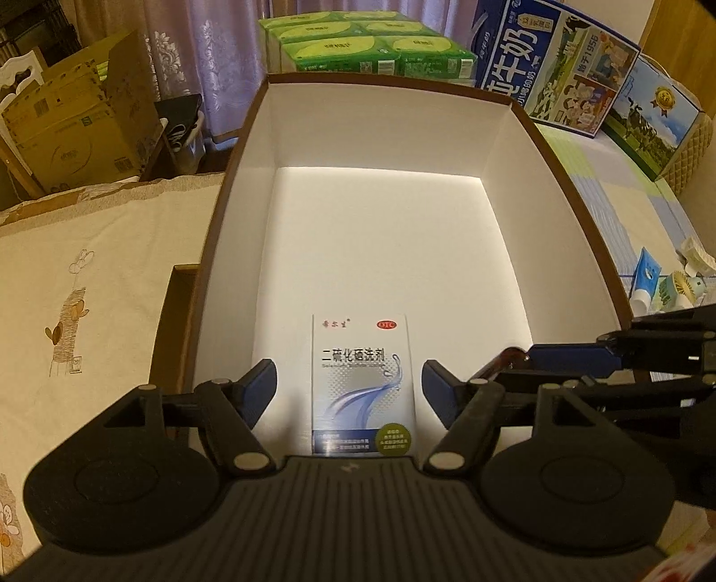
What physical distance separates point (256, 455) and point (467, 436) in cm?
4.7

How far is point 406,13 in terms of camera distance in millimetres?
999

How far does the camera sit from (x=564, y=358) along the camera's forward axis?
0.160m

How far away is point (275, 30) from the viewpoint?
364 millimetres

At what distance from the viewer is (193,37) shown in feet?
3.278

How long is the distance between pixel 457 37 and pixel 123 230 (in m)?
1.454

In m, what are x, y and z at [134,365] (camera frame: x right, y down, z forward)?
(-0.388, 0.144, 0.488)

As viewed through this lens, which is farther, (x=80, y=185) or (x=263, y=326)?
(x=80, y=185)

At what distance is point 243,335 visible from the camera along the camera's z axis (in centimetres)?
21.7

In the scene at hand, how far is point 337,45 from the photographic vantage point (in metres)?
0.335

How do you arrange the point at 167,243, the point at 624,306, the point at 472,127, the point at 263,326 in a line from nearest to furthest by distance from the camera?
the point at 624,306 → the point at 263,326 → the point at 472,127 → the point at 167,243

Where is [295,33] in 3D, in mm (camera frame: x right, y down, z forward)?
(-78, -342, 357)

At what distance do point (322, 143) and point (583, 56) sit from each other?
17.29 inches

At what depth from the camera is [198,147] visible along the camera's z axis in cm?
126.4

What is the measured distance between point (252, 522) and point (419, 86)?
0.322 meters

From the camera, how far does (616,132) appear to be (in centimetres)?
47.2

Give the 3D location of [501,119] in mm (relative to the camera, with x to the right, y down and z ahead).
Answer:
(152, -168, 287)

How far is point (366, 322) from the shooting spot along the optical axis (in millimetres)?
220

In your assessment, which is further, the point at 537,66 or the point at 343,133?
the point at 537,66

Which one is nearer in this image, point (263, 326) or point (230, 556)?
point (230, 556)

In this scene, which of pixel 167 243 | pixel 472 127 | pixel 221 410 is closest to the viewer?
pixel 221 410

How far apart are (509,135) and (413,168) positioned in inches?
4.47

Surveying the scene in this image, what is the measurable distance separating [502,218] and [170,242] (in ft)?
2.029
